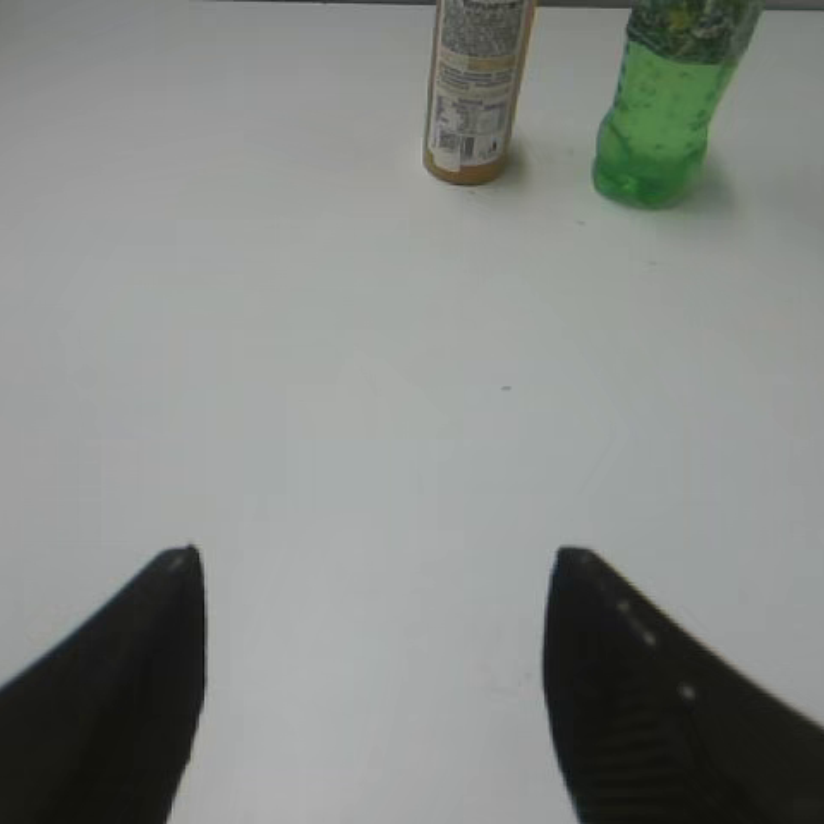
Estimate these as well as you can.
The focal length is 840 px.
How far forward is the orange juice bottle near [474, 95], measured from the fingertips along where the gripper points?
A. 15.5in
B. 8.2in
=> A
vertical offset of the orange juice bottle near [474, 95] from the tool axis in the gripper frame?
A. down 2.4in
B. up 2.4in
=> B
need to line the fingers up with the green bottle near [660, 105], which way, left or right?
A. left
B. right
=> B
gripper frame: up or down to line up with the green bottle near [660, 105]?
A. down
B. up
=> B
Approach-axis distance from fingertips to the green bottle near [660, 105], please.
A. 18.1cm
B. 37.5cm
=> B
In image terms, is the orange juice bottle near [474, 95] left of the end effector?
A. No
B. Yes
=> A
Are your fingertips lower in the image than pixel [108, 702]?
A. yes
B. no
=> B
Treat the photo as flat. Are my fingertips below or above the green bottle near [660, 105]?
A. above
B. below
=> B
